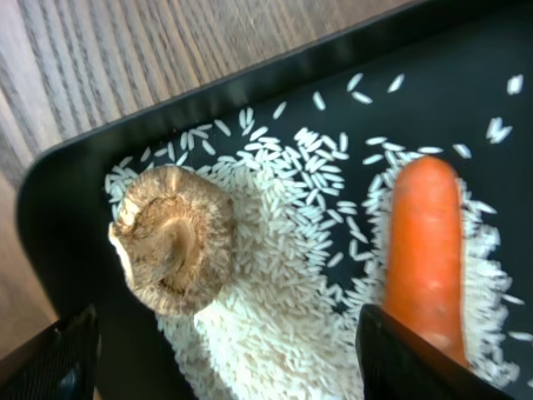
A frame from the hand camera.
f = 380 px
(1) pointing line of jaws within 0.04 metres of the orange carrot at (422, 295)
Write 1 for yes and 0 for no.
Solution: 0
